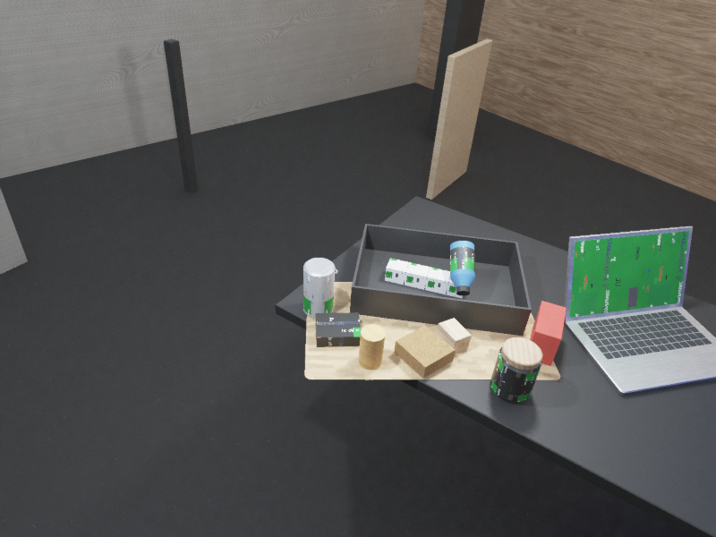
Operator: Report the depth value at the cylinder at (x=371, y=346). Measure in meters. No need to be exact. Return JSON.
Robot: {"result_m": 1.0}
Operator: How much distance separates the camera from the box at (x=424, y=351) (meters)? No need to be exact. Return JSON.
Robot: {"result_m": 1.1}
Operator: So how far away from us is the point at (x=438, y=355) in this picture (meters)? No need to be exact. Return JSON.
Robot: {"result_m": 1.1}
Operator: Estimate the distance between the camera and the point at (x=387, y=256). Measure in meters. No need to be exact. Return JSON.
Robot: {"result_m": 1.4}
